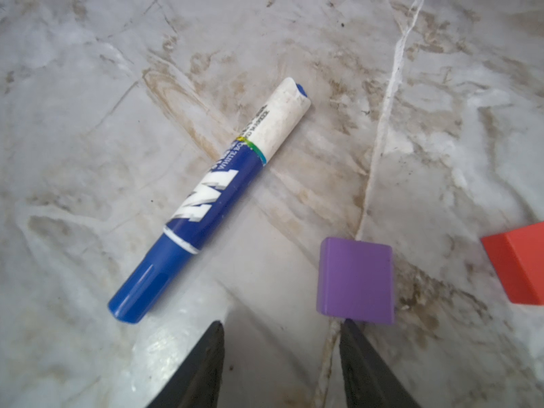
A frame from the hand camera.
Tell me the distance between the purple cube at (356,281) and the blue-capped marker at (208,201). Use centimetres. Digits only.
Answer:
7.0
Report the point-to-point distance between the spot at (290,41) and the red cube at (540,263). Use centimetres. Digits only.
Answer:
17.5
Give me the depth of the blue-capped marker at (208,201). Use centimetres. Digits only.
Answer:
10.1
